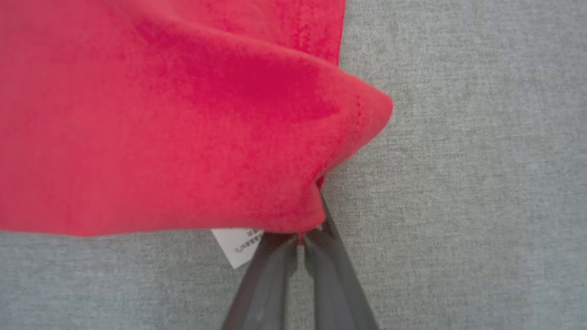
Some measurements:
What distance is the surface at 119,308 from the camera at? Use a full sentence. In camera coordinates, the surface at 119,308 has a depth of 99 mm.
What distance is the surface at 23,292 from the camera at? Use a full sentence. In camera coordinates, the surface at 23,292 has a depth of 101 mm.
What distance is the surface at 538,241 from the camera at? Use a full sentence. In camera coordinates, the surface at 538,241 has a depth of 94 mm.
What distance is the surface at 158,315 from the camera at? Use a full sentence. In camera coordinates, the surface at 158,315 has a depth of 98 mm.
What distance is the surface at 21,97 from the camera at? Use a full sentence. In camera coordinates, the surface at 21,97 has a depth of 103 mm.
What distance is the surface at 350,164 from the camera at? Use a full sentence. In camera coordinates, the surface at 350,164 has a depth of 99 mm.
